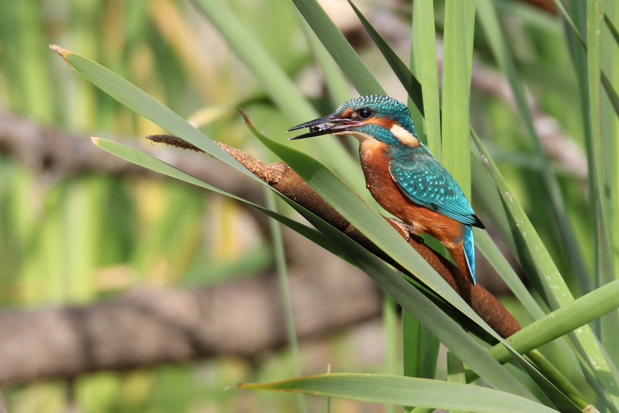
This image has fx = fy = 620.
Between the narrow grass blade near <337, 195> and the brown plant stalk near <341, 223>, what's the distance in metres? Return JSON.
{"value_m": 0.067}
Quick one: the brown plant stalk near <341, 223> nearer the lens than the narrow grass blade near <337, 195>? Return JSON.
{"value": false}
What's the camera depth reading for the broad green leaf near <427, 313> in metres? Return JSON.
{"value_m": 0.355}
